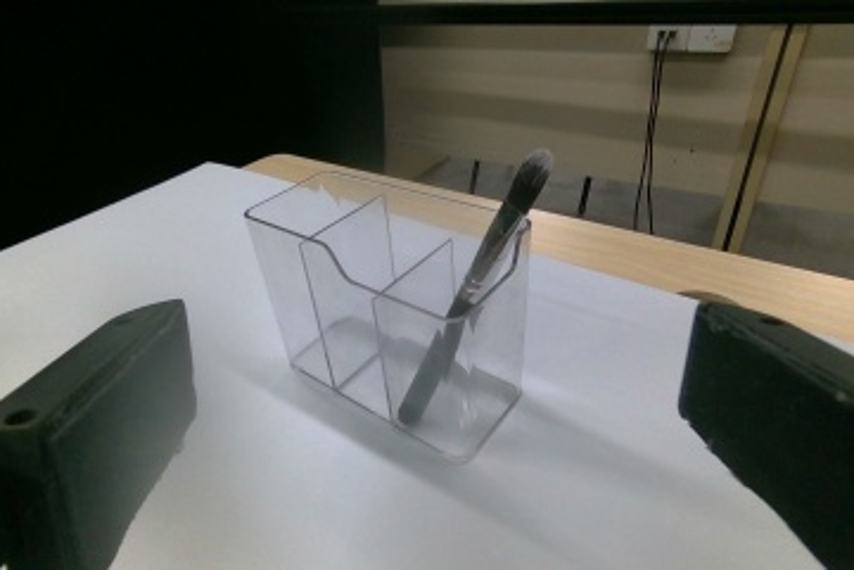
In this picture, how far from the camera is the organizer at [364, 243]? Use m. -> It's 0.266 m away.
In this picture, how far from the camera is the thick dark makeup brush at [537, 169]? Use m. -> It's 0.202 m away.
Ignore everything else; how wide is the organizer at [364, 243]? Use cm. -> My estimate is 13.2 cm.
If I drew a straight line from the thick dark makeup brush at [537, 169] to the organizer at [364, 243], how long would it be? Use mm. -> It's about 98 mm.
